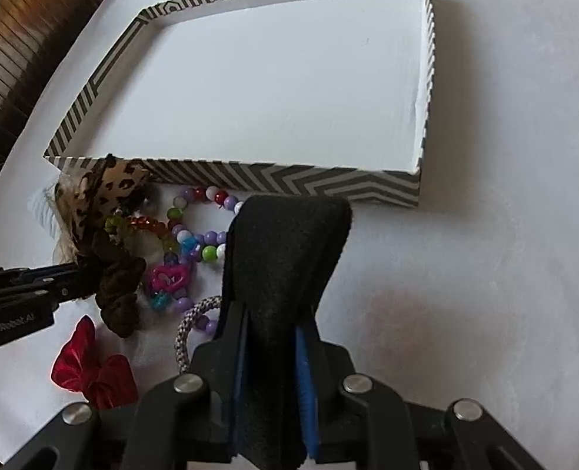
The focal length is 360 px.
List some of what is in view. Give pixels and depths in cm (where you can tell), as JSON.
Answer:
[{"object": "table", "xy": [546, 260], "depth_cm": 15.8}, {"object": "empty striped box", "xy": [425, 19]}]

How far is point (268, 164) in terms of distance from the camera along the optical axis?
0.615 feet

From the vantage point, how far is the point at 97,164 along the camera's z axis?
8.01 inches

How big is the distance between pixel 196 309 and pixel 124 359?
0.173 ft

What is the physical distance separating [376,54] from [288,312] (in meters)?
0.224

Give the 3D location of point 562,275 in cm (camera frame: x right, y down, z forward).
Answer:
(14.7, 2.3, 15.2)

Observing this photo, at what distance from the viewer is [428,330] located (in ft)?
0.550

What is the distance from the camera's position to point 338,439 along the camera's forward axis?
6.4cm

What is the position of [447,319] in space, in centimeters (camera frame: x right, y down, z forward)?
(8.0, 4.3, 16.6)

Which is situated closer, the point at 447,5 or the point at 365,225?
the point at 365,225

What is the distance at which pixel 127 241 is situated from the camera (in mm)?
226

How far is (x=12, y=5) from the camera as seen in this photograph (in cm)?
40.2

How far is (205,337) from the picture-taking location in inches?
7.92

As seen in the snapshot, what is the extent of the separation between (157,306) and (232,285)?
0.104m

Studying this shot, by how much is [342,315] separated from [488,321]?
77 millimetres

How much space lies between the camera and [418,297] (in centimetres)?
17.6

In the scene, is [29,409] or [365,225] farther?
[29,409]

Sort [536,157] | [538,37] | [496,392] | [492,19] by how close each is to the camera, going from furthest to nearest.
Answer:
[492,19] > [538,37] > [536,157] > [496,392]
